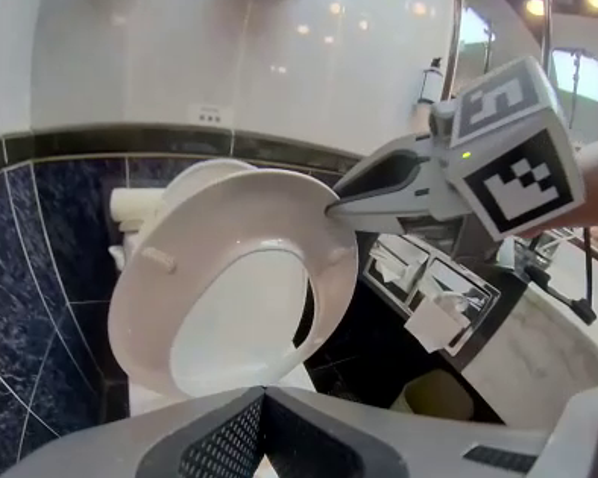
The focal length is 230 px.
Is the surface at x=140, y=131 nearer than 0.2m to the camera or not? Nope
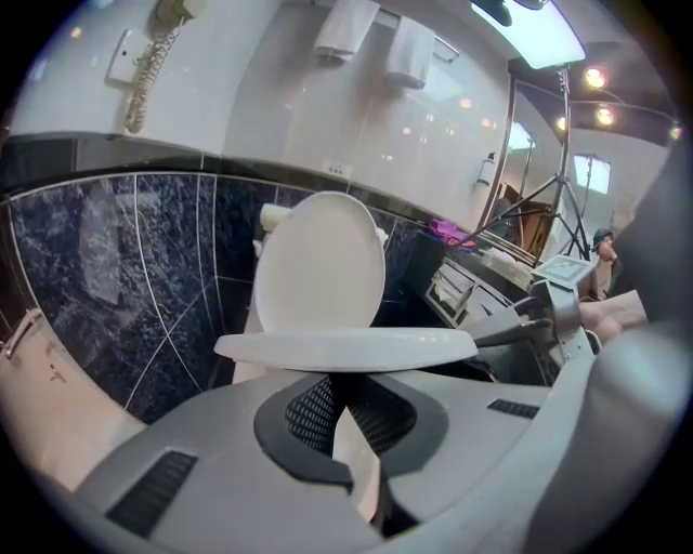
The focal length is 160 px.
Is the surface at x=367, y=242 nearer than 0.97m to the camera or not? Yep
